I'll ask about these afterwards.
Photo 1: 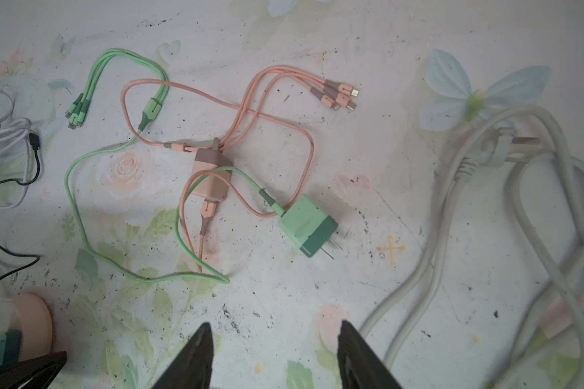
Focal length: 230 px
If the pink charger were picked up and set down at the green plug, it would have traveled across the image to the right.
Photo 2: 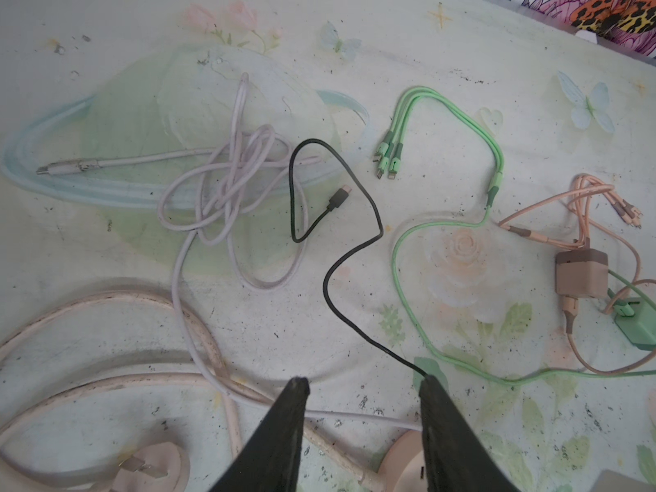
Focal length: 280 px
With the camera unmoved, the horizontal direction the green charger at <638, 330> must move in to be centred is left.
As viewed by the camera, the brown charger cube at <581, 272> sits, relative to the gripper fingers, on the right.
